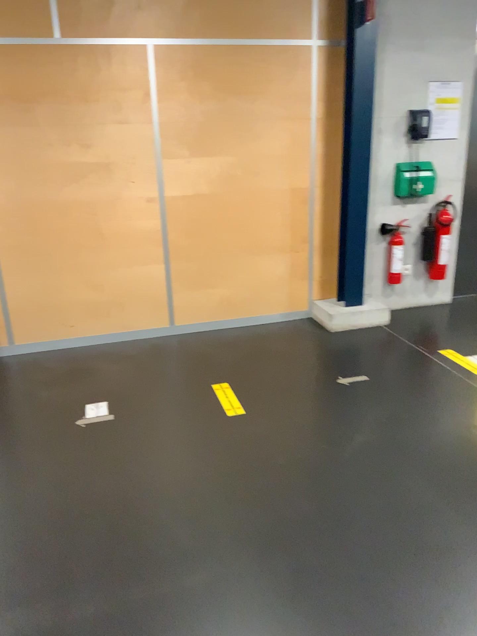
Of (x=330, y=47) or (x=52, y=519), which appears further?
(x=330, y=47)

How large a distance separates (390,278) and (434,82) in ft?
4.95

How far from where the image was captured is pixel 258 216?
4.00 meters

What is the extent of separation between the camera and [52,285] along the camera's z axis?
3771 mm

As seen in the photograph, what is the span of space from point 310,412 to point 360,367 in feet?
2.24

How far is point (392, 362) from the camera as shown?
3.50m

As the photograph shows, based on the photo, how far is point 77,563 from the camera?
1922 mm

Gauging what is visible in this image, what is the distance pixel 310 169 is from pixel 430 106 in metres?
1.03

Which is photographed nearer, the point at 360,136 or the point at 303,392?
the point at 303,392

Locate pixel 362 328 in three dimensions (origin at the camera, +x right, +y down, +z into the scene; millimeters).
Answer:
(976, 132, 4109)

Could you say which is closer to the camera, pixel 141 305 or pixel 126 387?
pixel 126 387

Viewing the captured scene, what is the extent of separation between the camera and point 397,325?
4.10m

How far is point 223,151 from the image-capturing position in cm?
379

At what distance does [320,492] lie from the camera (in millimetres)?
2268

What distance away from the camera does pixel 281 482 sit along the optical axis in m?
2.34

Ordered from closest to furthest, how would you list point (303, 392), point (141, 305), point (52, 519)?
point (52, 519)
point (303, 392)
point (141, 305)

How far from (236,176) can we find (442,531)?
2.72m

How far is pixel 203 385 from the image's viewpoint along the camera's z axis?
129 inches

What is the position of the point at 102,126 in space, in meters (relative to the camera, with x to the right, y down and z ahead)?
(-0.91, -1.24, 3.54)

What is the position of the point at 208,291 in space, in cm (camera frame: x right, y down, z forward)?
(-22, -16, 409)

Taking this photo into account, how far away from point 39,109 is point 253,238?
1.71 m

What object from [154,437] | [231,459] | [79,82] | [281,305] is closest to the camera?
[231,459]

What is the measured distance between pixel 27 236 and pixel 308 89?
224 centimetres
